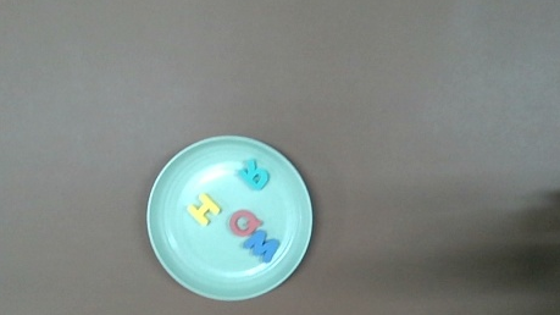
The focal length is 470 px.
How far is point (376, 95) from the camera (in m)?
0.567
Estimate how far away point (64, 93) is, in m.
0.576
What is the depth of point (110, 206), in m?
0.597
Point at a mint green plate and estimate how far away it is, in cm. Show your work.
Location: (178, 257)
Edges: (147, 218), (312, 218)
Size in the image = 312 - 147 = 165 px
Real size: about 20.0 cm
Distance from the camera = focal length * real size / size in the image = 470 * 20.0 / 165 = 57.0 cm
